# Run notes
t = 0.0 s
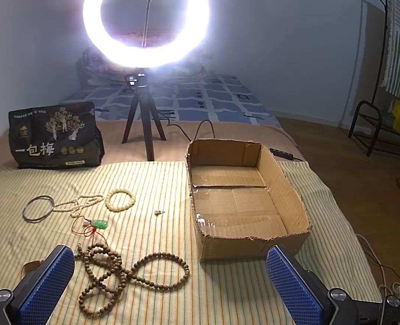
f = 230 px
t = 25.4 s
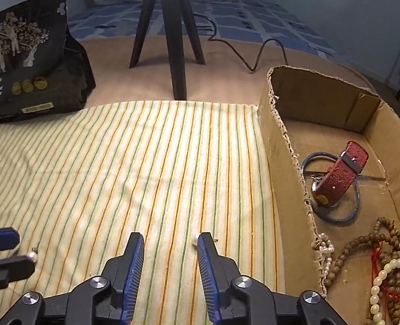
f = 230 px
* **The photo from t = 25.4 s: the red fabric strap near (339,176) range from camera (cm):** 14.0
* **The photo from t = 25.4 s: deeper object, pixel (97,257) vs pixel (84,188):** pixel (84,188)
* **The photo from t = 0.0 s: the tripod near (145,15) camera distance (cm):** 39.5
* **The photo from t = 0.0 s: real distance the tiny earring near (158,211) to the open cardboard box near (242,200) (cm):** 15.7
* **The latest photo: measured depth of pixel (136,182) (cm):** 18.1
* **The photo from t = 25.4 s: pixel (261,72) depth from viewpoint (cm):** 33.9
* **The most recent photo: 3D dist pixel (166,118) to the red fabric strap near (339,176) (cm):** 17.4
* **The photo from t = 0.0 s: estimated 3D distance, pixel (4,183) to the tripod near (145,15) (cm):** 49.6
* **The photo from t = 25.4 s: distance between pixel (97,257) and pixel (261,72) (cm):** 33.8
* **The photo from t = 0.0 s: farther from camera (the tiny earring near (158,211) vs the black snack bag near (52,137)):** black snack bag
